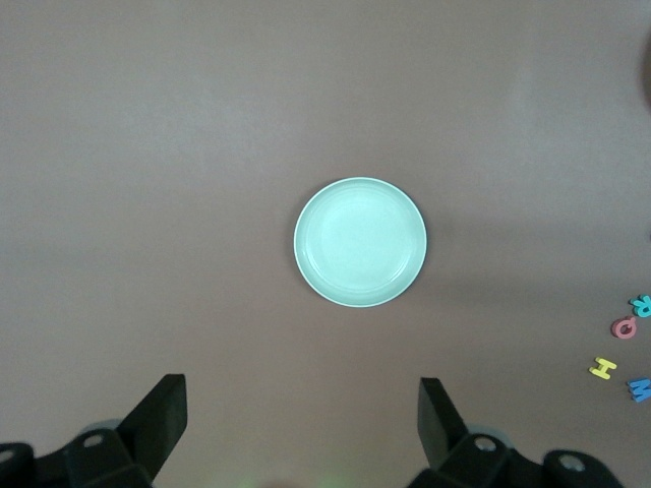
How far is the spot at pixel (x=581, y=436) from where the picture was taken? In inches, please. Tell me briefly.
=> It's about 26.6 inches away.
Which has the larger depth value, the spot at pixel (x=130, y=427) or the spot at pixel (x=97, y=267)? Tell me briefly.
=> It's the spot at pixel (x=97, y=267).
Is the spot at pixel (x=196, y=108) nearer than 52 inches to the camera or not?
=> yes
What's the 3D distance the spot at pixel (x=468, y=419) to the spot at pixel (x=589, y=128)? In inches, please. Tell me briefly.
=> Looks like 19.8 inches.
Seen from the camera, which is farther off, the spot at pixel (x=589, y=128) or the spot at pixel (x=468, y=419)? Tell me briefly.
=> The spot at pixel (x=468, y=419).
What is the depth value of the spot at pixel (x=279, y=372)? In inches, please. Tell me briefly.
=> 26.2 inches, roughly.
